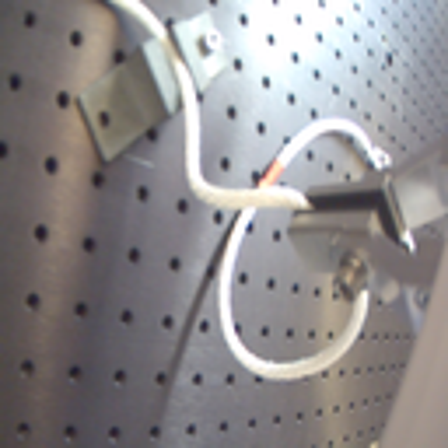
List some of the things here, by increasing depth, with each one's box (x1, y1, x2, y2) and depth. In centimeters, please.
metal bracket: [77, 14, 228, 161], 18.1 cm
perforated metal panel: [0, 0, 448, 448], 18.1 cm

